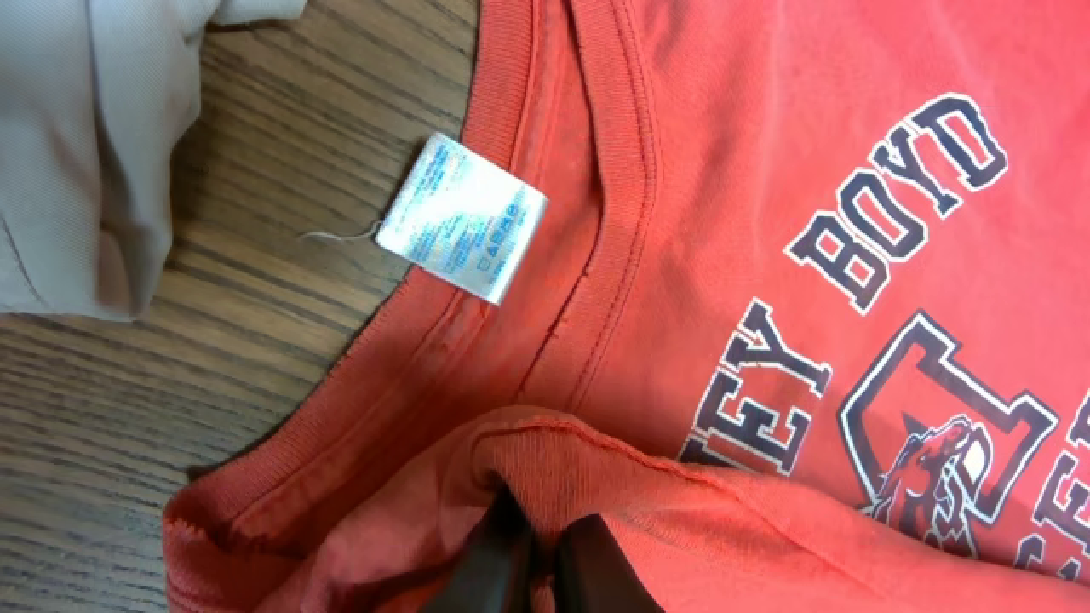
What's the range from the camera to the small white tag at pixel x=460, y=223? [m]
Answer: 0.146 meters.
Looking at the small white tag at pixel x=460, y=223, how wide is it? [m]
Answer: 0.036 meters.
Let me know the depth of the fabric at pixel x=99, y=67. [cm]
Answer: 9.3 centimeters.
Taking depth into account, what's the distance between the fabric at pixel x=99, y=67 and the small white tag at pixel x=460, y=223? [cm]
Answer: 7.7 centimeters.
